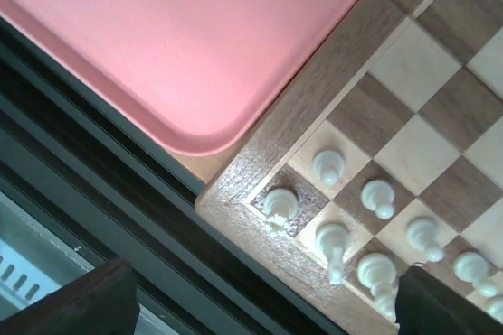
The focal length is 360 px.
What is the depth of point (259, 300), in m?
0.239
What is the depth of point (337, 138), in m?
0.175
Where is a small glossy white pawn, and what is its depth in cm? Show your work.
Position in the image: (378, 194)
Endpoints: (361, 199), (393, 199)
Span in pixels = 393 - 361 = 32 px
Actual span ≈ 1.6 cm
Distance = focal length · actual span / span in pixels = 360 · 1.6 / 32 = 18.0 cm
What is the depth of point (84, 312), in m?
0.070
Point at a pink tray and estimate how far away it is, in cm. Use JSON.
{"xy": [187, 33], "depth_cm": 19.0}
